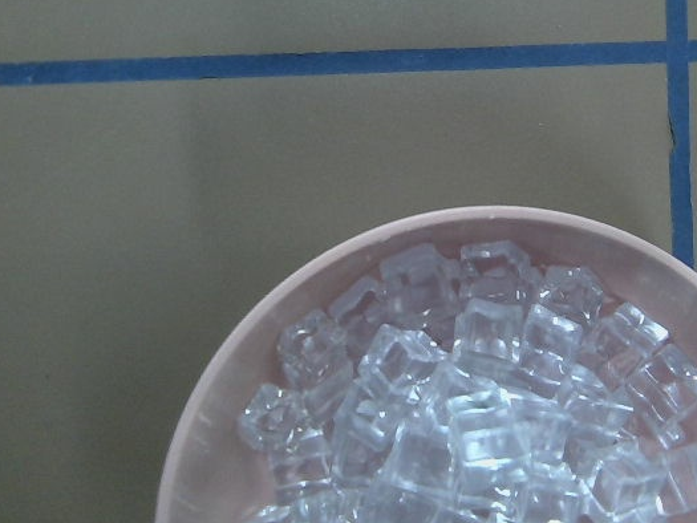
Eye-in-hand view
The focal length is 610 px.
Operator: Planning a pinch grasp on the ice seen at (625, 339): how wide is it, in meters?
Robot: 0.028 m.
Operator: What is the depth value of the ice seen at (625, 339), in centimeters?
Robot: 23.0 cm.
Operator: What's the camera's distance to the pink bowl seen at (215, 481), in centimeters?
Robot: 20.8 cm.
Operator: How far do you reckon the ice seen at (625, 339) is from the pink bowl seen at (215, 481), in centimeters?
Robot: 15.4 cm.
